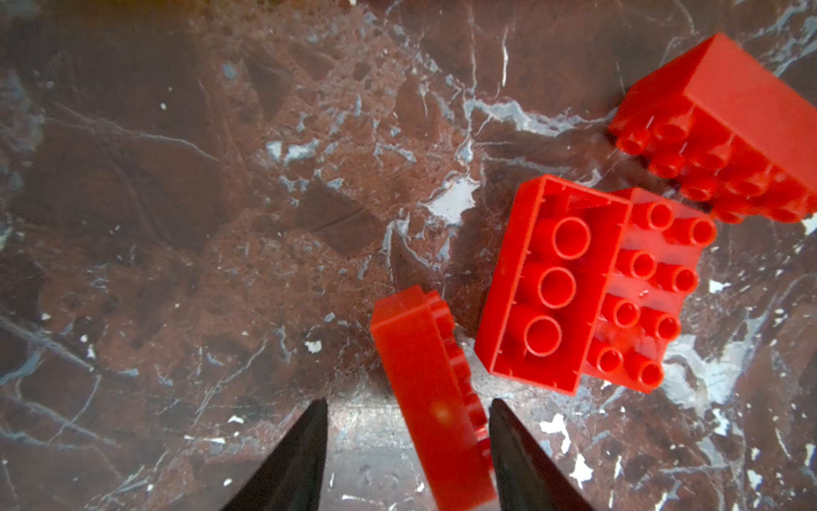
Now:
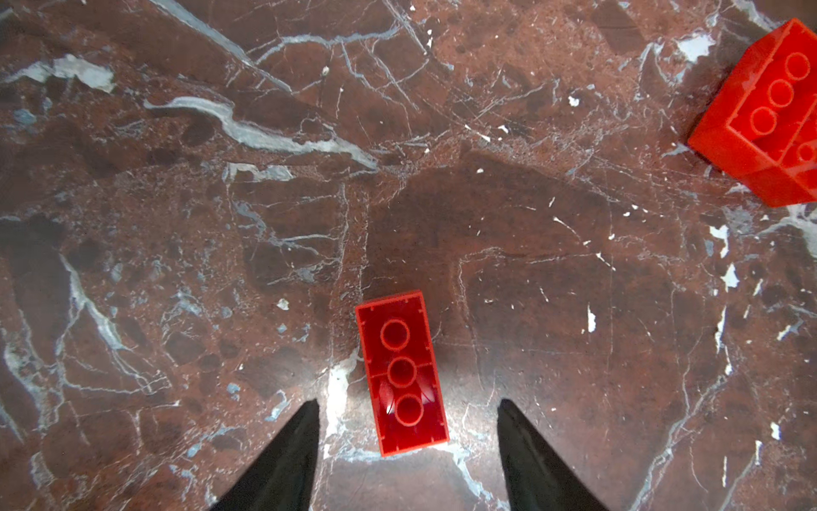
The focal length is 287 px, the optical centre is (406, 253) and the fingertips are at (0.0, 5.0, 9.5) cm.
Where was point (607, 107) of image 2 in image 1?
[360, 334]
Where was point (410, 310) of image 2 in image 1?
out of view
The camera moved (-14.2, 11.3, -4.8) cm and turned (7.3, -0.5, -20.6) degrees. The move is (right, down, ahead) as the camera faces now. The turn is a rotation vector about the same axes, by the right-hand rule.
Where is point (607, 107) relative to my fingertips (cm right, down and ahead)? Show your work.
Match in image 1: (360, 334)
Lens distortion: small
Corrected for the turn = (360, 334) rotated by (-7.3, 0.5, 20.6) degrees = (327, 352)
Disparity in x = 327 - 607 = -280 px
Pixels from centre = 327 - 406 = -79 px
Depth = (focal length * move right - pixels from centre * move ahead) / disparity = (287 * (-14.2) - (-79) * (-4.8)) / (-280) = (-4075.4 - 379.2) / (-280) = -4454.6 / (-280) = 15.9 cm
Right of the camera ≈ 11.2 cm
Down from the camera ≈ -7.6 cm
From the fingertips = (right, down, depth) - fingertips = (11.2, -7.6, 15.9) - (0.0, 5.0, 9.5) = (11.2, -12.6, 6.4) cm
If I closed now, would that point be between the fingertips? no
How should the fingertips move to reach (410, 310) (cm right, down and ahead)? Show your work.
Match in image 1: out of view, so can't triangulate
Depth by eye ≈ 13.1 cm
Right of the camera ≈ 0.2 cm
Down from the camera ≈ 2.4 cm
From the fingertips = (right, down, depth) - fingertips = (0.2, 2.4, 13.1) - (0.0, 5.0, 9.5) = (0.2, -2.6, 3.6) cm
If I closed now, would that point be between the fingertips? no
